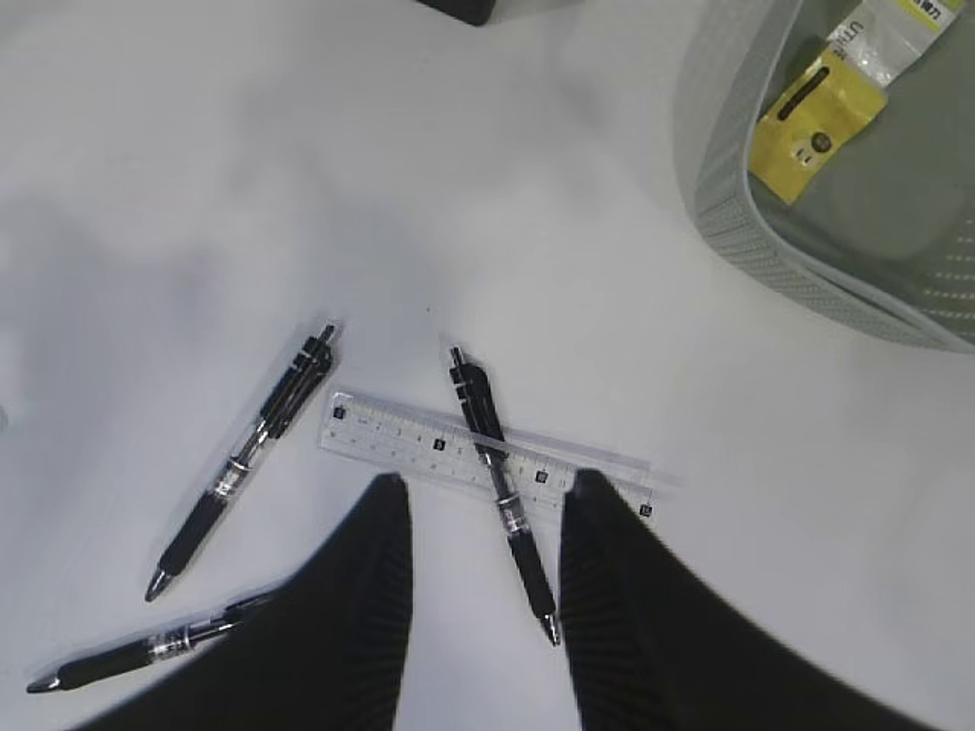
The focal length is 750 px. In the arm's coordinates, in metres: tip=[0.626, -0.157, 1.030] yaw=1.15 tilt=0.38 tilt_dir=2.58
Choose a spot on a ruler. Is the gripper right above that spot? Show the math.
Ruler: at (488, 462)
Spot straight below the gripper: (445, 362)
Offset right in the image ≈ 0.020 m
Offset up in the image ≈ -0.045 m
Image right, in the arm's axes = (cos(yaw), sin(yaw)) = (cos(1.15), sin(1.15)) = (0.408, 0.913)
Image up, in the arm's axes = (-sin(yaw), cos(yaw)) = (-0.913, 0.408)
Move = offset right × image right + offset up × image up = 0.020 × (0.408, 0.913) + (-0.045) × (-0.913, 0.408) = (0.049, 0.000) m
Target = tip + move = (0.626, -0.157) + (0.049, 0.000) = (0.675, -0.157) m
Distance to move = √(0.049² + 0.000²) = 0.049 m
Lined up (within 0.02 m)? 0.049 ≥ 0.02, so no
